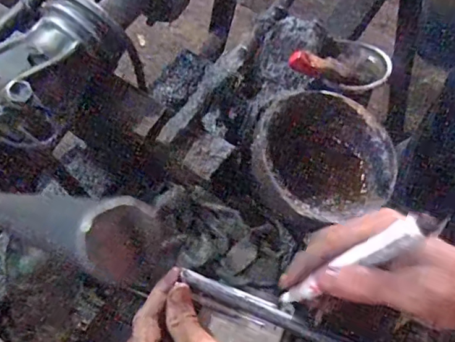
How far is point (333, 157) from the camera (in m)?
0.410
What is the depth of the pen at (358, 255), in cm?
32.7
